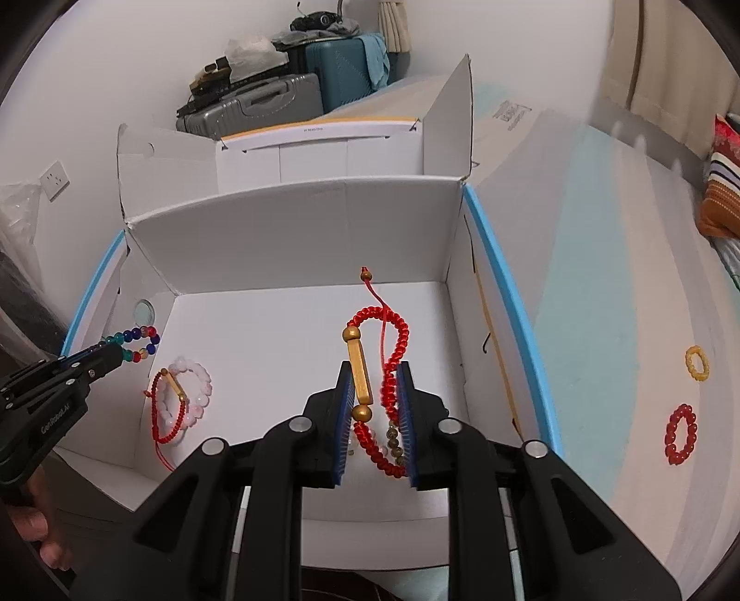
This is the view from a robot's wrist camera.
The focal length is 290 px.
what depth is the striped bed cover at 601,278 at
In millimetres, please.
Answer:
296
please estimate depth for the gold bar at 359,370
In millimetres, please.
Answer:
118
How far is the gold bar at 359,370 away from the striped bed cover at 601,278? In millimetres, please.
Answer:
363
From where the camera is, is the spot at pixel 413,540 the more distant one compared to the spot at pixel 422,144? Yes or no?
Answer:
No
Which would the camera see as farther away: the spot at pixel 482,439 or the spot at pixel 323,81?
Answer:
spot at pixel 323,81
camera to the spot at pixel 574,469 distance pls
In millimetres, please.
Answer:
168
